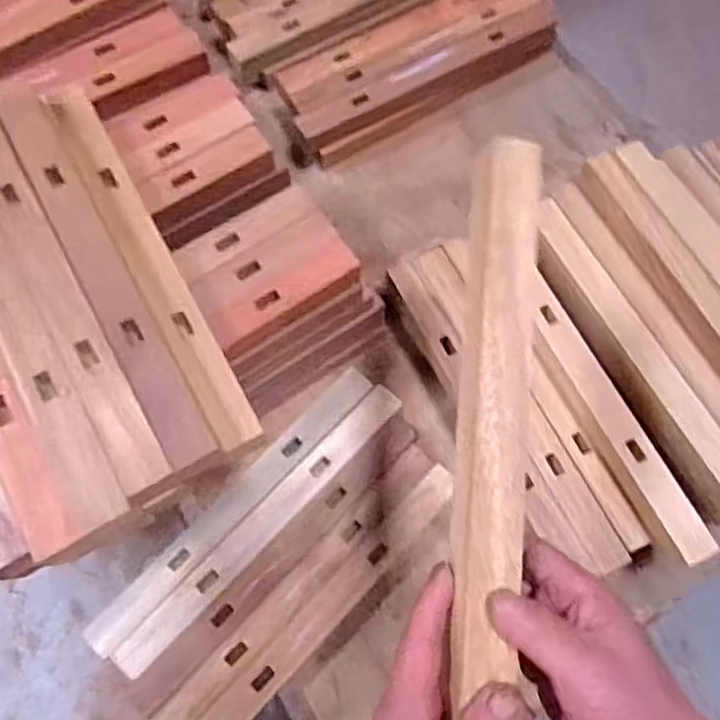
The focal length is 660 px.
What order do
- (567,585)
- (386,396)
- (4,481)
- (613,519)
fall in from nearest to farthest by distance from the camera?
(567,585) → (4,481) → (613,519) → (386,396)

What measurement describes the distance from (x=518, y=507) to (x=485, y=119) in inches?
22.22

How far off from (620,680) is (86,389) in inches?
13.14

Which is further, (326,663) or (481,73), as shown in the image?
(481,73)

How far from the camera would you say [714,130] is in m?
1.838

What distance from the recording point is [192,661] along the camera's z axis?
21.20 inches

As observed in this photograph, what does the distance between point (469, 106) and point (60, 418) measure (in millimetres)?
606

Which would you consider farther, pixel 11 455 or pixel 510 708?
pixel 11 455

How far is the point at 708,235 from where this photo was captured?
590mm

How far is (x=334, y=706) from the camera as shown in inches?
21.66

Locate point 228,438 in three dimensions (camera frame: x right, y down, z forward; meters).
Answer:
(-0.085, 0.051, 0.424)

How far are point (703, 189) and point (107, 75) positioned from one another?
1.823ft

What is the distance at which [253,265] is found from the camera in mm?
503

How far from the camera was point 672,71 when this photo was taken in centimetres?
182.0

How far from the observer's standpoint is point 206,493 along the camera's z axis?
61.5cm

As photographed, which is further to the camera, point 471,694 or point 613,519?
point 613,519

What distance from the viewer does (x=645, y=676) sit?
1.017ft

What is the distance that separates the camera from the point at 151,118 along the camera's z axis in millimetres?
547

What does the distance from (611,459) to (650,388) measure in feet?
0.229

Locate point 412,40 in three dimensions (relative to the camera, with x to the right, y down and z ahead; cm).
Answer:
(5.8, -34.8, 71.8)

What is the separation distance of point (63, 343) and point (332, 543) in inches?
11.17

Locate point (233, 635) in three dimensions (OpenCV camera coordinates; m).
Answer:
(-0.105, 0.229, 0.547)

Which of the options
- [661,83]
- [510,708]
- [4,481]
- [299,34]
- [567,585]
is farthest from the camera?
[661,83]
